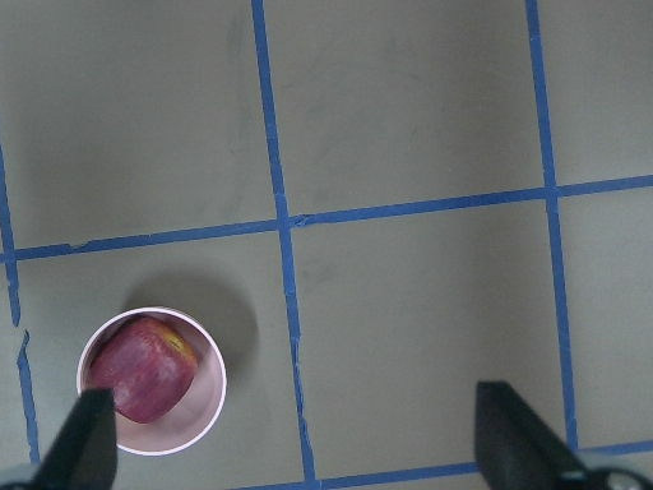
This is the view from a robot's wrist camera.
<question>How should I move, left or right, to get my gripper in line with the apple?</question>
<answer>Should be left.</answer>
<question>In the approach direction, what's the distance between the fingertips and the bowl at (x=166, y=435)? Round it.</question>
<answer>Close to 32 cm.</answer>
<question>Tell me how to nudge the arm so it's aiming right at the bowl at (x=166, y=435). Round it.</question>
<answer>Jog 8 cm left and 19 cm down.</answer>
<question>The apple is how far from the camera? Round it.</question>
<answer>Maybe 48 cm.</answer>
